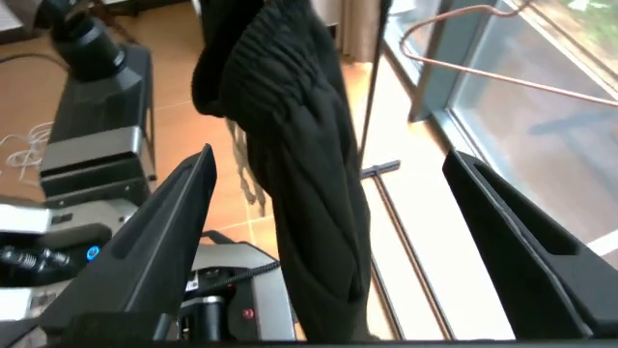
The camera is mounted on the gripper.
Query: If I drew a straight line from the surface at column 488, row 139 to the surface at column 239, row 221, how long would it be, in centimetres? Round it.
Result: ~120 cm.
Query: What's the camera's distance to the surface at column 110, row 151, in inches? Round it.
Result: ~18 in.
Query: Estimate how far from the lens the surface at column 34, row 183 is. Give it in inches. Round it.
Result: ~62 in.
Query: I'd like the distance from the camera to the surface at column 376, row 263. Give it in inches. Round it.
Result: ~48 in.
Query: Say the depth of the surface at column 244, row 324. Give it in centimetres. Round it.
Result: ~88 cm.
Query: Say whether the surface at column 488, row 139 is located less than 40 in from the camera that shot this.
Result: No.
